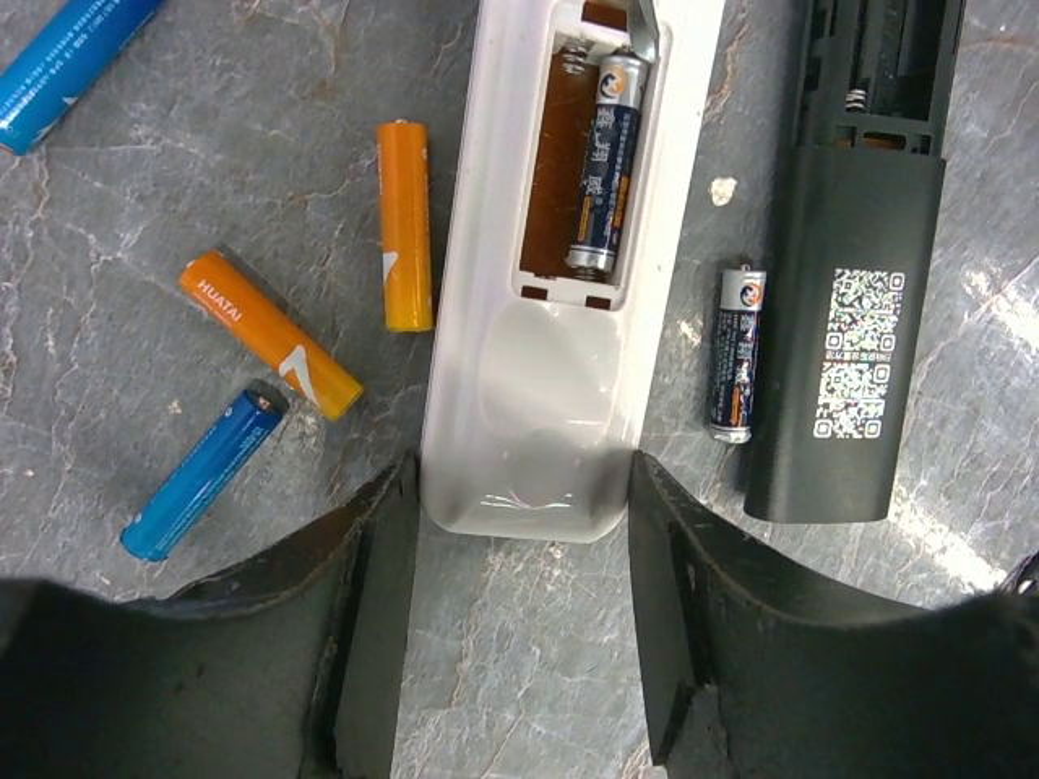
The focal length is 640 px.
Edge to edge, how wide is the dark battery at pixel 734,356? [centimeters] About 1.0 centimetres.
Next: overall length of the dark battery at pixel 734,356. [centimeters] About 4.2 centimetres, I think.
